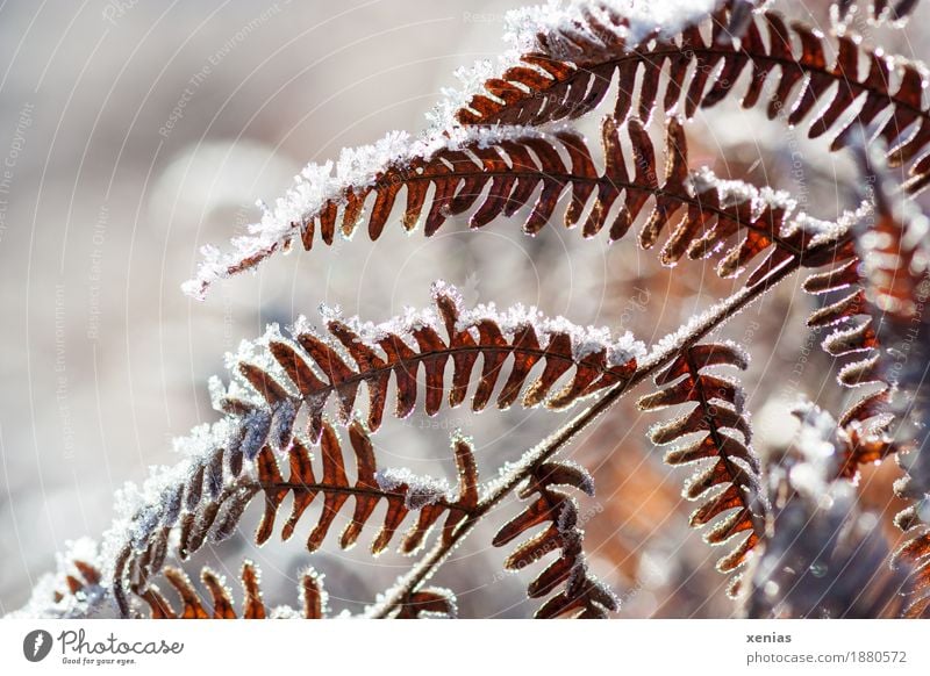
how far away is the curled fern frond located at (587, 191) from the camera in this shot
About 11.5 centimetres

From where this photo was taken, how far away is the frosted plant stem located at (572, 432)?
About 11.3 centimetres

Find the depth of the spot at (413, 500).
About 11.4 centimetres

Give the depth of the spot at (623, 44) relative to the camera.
About 11.0 centimetres

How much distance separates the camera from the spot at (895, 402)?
About 11.1 centimetres

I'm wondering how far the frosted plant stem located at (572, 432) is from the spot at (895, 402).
About 3.4 centimetres

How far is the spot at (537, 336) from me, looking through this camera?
About 11.2 centimetres

